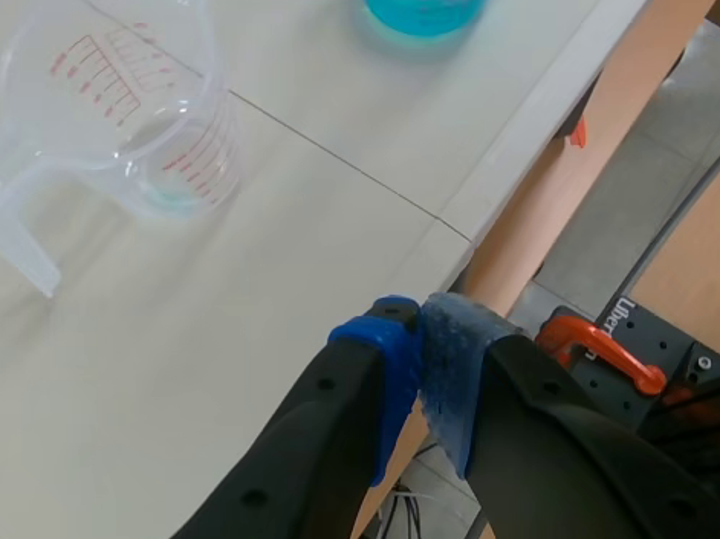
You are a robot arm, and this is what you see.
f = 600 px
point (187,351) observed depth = 30 cm
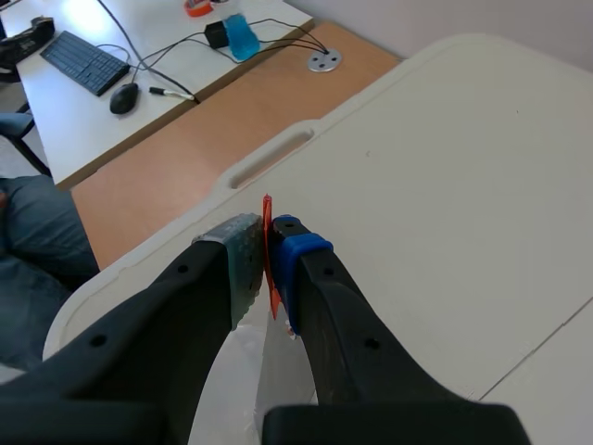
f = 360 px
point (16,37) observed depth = 110 cm
